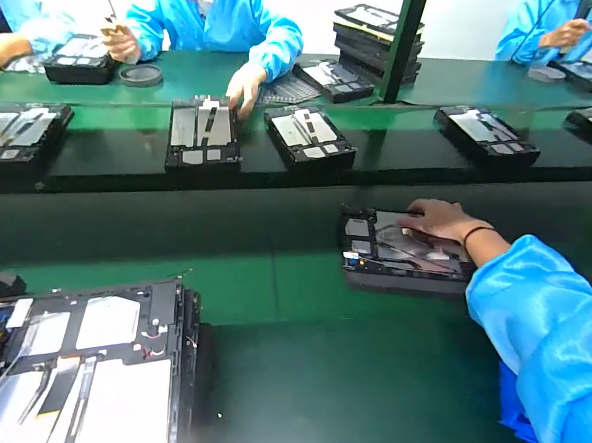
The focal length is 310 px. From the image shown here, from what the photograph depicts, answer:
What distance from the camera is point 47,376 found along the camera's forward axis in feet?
0.714

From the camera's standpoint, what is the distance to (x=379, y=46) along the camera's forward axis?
3.302ft

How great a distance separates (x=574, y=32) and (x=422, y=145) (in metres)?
0.835

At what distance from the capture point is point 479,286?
0.374 metres

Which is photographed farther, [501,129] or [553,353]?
[501,129]

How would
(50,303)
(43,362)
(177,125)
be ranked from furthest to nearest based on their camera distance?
(177,125) → (50,303) → (43,362)

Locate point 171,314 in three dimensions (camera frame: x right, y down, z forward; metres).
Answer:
(-0.101, 0.076, 0.252)

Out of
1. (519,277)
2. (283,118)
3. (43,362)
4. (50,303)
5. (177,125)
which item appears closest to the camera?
(43,362)

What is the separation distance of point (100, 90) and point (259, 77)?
1.807ft

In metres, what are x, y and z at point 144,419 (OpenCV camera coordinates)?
(-0.111, 0.145, 0.227)

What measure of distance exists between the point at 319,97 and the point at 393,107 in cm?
27.6

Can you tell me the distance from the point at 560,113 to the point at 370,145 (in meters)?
0.687

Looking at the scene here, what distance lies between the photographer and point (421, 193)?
0.801 metres

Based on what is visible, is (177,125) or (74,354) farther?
(177,125)

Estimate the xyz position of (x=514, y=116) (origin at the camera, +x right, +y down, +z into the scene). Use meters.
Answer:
(0.982, -0.474, 1.396)

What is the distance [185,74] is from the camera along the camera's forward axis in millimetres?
1183

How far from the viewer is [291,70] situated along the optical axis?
1.052 metres

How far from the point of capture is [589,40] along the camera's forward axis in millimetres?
1573

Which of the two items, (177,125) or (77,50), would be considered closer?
(77,50)

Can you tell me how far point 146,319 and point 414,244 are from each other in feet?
1.480

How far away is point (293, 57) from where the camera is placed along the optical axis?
0.997 m

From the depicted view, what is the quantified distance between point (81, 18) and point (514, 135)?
1.474 metres

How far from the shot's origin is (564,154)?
1.017m
